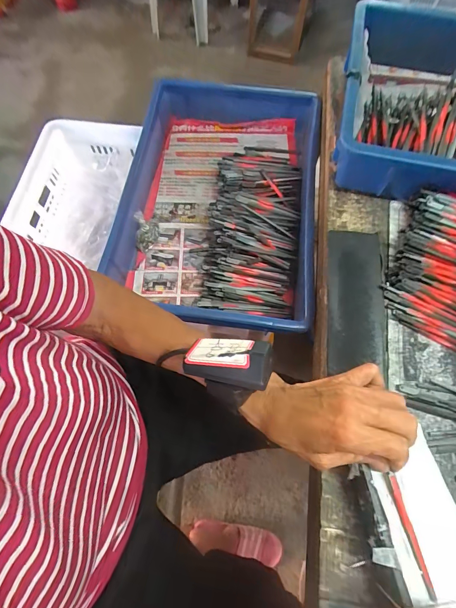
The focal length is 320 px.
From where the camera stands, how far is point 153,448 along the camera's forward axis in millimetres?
415

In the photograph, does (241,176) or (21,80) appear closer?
(241,176)

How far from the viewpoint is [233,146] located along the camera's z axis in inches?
22.65

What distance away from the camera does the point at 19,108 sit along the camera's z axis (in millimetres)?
1295

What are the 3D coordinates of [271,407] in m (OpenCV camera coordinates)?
(0.036, 0.084, 0.260)

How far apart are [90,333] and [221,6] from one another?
1291 mm

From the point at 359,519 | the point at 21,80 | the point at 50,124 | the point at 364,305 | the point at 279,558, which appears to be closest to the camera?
the point at 359,519

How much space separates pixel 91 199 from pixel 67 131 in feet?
0.421

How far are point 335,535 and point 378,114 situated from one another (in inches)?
18.09

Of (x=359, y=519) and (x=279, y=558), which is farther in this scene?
(x=279, y=558)

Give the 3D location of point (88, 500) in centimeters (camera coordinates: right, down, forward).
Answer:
(-12.0, 16.9, 27.4)

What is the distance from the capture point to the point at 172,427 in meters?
0.413

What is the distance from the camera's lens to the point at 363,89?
1.317 feet

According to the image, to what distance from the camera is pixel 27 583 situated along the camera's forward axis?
0.708 feet

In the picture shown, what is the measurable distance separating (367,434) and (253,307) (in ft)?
0.813

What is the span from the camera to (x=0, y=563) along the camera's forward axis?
0.196 metres

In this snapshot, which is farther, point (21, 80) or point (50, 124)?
point (21, 80)

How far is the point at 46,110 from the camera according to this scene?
4.318 feet

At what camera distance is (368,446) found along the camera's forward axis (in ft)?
0.727

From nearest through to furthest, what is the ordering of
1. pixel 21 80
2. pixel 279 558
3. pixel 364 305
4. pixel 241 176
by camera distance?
pixel 364 305, pixel 241 176, pixel 279 558, pixel 21 80

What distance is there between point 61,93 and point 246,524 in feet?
5.533

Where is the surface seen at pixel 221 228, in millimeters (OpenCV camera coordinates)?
(-9, -110, 466)

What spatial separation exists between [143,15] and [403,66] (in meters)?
1.266
